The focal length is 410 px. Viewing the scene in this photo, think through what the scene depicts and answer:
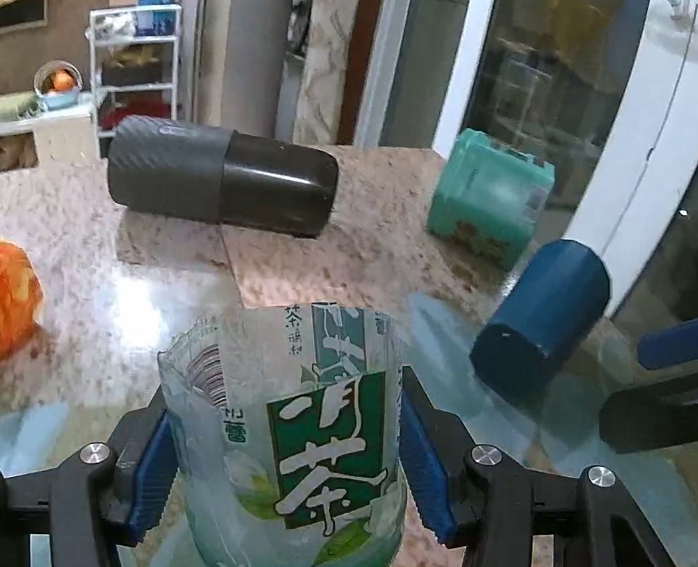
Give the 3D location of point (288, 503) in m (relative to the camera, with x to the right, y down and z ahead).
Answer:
(-0.011, 0.046, 0.075)

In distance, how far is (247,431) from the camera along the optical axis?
7.2 cm

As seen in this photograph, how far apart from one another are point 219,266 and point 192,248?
0.030 meters

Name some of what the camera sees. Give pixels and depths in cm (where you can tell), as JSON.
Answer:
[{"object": "big grey flask", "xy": [222, 181], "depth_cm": 27.9}, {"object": "clear cut-off tea bottle cup", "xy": [299, 455]}]

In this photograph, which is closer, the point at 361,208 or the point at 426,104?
the point at 361,208

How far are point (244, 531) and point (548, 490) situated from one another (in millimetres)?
67

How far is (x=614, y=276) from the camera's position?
626 mm

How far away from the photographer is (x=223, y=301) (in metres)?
0.261

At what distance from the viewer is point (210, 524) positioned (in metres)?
0.080

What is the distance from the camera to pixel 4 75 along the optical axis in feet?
3.841

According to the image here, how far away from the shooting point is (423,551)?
0.166 metres

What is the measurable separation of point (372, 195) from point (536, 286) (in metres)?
0.212

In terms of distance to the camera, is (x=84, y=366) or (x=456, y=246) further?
(x=456, y=246)

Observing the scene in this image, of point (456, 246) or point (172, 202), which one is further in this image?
point (456, 246)

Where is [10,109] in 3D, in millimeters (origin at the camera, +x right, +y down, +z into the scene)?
(-1291, -678, 1078)

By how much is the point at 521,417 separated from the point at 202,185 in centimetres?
27.1

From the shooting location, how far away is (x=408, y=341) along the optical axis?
27.1 centimetres

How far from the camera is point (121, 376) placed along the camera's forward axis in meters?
0.200
